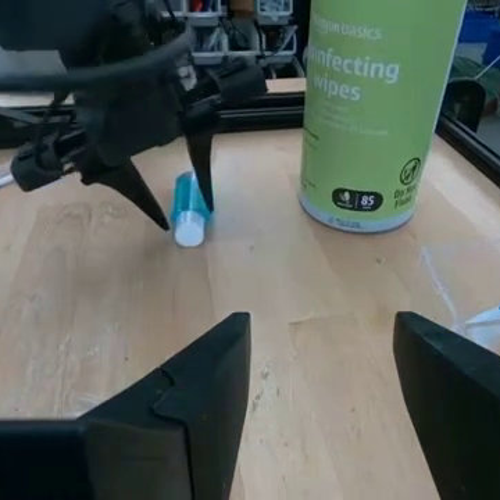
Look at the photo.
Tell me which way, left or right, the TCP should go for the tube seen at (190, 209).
Left.
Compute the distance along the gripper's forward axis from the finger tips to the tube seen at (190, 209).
Approximately 0.261 meters.
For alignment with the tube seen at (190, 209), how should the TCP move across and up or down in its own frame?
0.083 meters to the left, then 0.041 meters down.
